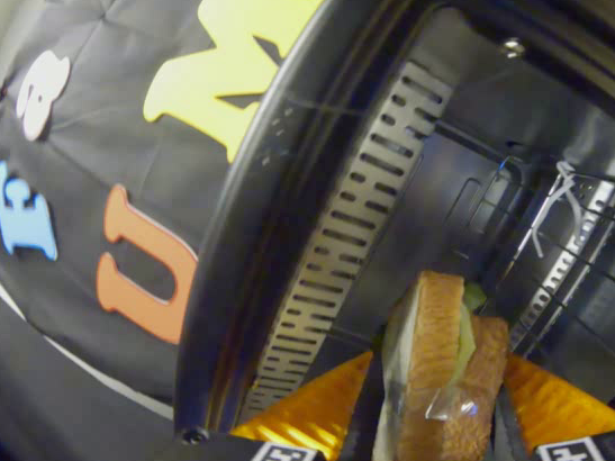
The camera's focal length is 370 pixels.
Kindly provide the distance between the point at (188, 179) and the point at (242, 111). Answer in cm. Around 16.4 cm.
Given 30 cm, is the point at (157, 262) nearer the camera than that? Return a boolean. false
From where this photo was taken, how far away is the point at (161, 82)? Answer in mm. About 638 mm from the camera.
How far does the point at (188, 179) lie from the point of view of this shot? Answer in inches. Maybe 24.8 in.
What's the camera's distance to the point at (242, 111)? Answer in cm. The point at (242, 111) sits about 57.5 cm away.
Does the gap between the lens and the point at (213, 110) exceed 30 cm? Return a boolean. true
